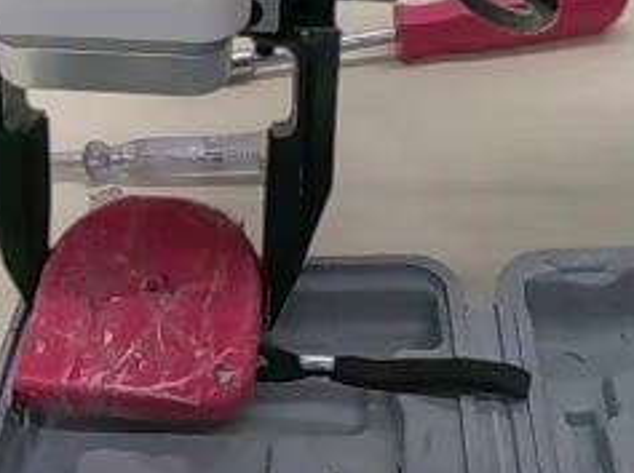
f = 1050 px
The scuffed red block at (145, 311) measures 5.6 centimeters across.
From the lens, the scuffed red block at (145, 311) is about 25.3 centimeters away.
